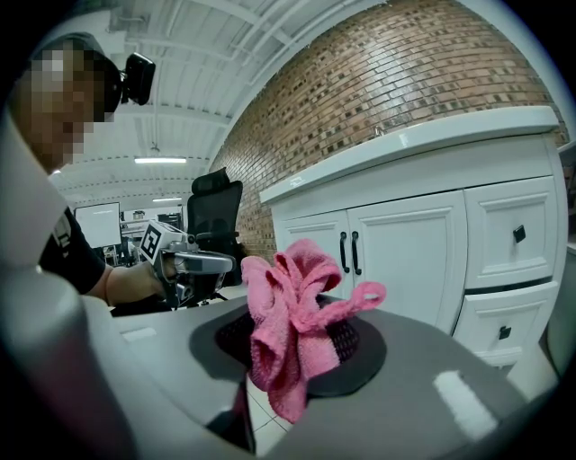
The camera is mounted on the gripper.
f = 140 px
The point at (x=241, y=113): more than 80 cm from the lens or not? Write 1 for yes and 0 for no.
1
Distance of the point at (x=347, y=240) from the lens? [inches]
14.9 in
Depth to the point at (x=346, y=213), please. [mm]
376 mm
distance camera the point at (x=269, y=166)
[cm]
136.1 cm
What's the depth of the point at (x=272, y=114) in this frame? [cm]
123.1 cm
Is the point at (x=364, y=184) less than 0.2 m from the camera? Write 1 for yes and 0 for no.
0
